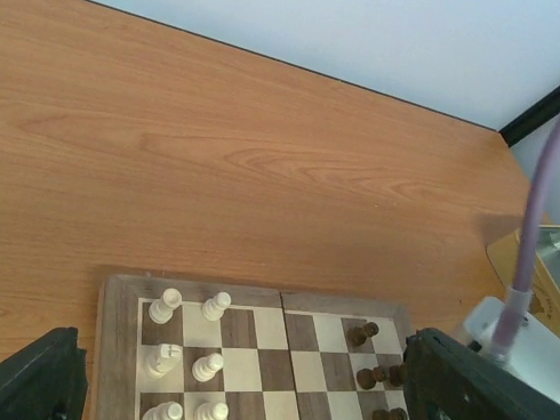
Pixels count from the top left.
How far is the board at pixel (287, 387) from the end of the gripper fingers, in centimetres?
I'd put it at 26.3 cm.
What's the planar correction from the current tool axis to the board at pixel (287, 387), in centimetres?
You'd move 3.2 cm right and 19.8 cm down.
